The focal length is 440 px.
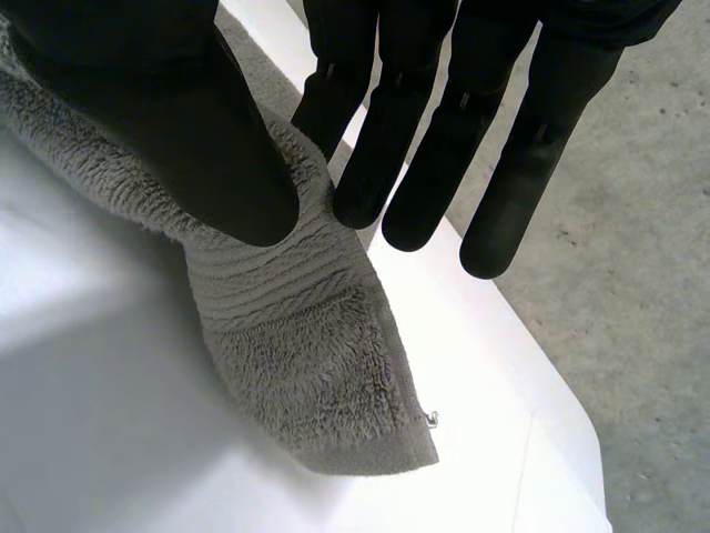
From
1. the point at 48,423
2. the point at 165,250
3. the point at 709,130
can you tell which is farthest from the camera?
the point at 709,130

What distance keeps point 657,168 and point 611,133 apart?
0.207 ft

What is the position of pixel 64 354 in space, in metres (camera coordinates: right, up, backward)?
(-0.094, -0.030, -0.143)

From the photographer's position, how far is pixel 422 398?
29.6 cm

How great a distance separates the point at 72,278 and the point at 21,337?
3.1cm

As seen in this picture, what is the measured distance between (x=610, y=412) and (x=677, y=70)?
1.418 ft

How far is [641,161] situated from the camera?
1.640 ft

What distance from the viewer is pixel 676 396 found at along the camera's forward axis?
1.803ft

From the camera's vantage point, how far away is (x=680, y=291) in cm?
51.5

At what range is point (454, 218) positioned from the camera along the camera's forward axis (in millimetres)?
625

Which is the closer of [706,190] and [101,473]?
[101,473]

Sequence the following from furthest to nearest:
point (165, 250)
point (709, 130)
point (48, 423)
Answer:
point (709, 130) > point (165, 250) > point (48, 423)

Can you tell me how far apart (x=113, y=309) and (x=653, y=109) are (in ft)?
1.851

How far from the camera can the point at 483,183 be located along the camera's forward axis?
0.594 meters

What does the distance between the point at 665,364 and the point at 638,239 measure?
0.166m

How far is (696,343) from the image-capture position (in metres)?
0.522

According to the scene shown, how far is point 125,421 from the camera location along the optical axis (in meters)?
0.148

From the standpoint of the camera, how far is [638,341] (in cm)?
55.4

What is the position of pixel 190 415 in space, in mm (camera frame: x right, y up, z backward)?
(-62, -59, -168)

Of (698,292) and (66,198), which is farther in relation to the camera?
(698,292)

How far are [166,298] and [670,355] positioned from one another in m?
0.601

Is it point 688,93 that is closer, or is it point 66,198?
point 66,198

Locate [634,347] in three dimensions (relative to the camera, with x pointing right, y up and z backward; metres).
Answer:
(0.365, -0.109, -0.559)
